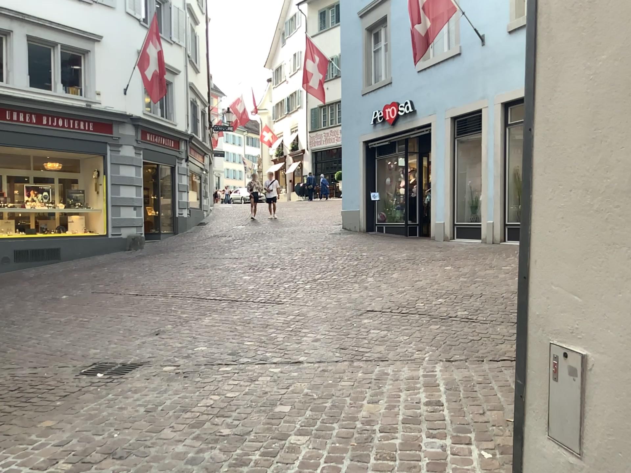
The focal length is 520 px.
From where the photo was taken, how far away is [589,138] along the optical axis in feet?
4.79

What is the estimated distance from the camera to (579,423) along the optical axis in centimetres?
148

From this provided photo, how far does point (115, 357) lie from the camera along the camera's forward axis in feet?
15.6

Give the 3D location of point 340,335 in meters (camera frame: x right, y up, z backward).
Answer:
(0.28, -0.93, -4.95)

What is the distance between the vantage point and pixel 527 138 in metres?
1.68

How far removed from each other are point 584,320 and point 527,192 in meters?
0.45

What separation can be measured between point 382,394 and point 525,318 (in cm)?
176

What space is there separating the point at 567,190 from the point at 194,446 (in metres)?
2.14

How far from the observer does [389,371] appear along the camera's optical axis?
3.73m

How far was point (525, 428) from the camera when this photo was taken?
5.59 feet

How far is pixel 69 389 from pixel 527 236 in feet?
11.3

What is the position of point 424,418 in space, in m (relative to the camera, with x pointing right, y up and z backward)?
(0.63, -1.00, -2.88)

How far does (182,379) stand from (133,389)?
36 centimetres

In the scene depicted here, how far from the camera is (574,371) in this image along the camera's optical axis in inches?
59.1

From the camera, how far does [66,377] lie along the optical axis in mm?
4176

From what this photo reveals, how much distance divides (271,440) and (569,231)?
1.85m

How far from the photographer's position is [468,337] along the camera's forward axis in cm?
448

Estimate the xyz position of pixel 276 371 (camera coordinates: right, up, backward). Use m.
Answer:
(-0.26, -1.03, -3.97)
